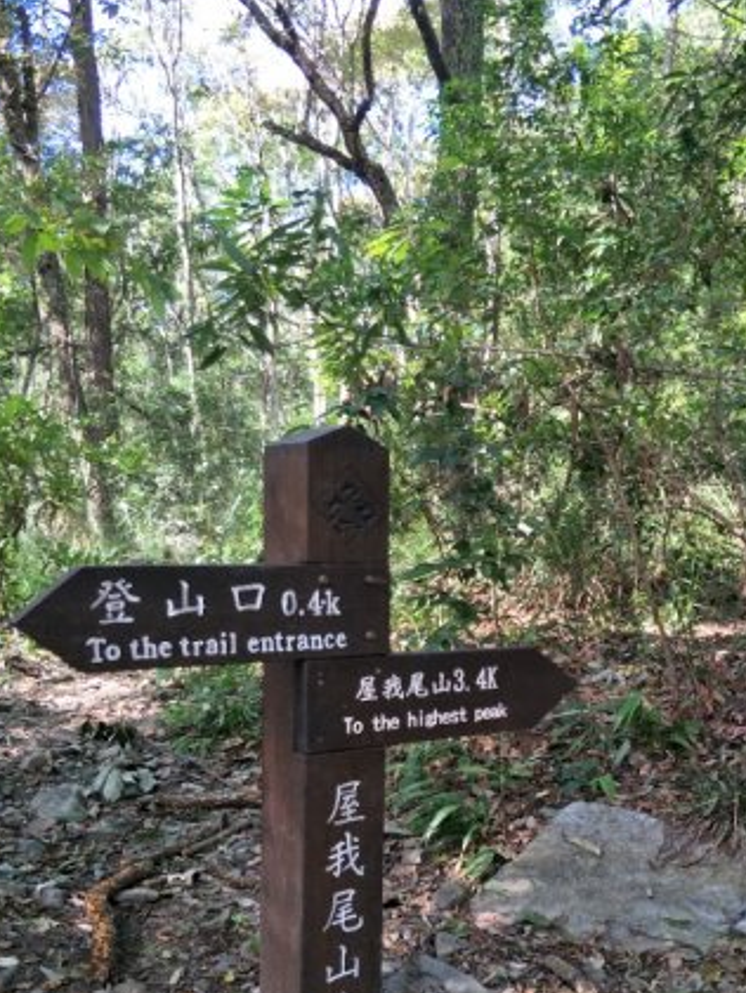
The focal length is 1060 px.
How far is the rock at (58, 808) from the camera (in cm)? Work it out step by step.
Endpoints: (30, 809), (86, 809)
Real size ~ 25.5 cm
Size in the image = 86 - 30 = 56 px
Depth = focal length * real size / size in the image = 1060 * 25.5 / 56 = 482.7 cm
